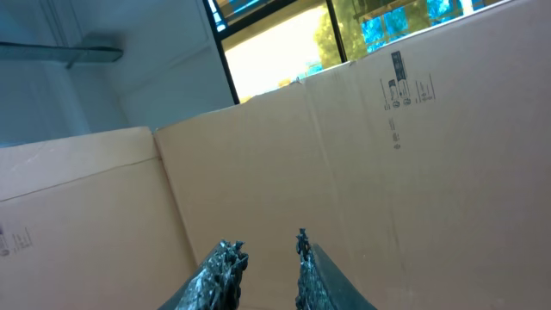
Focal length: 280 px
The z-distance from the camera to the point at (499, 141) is 0.58 m.
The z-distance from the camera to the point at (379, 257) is 0.78 m.
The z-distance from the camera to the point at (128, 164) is 1.11 m.
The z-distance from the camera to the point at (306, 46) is 2.87 m.
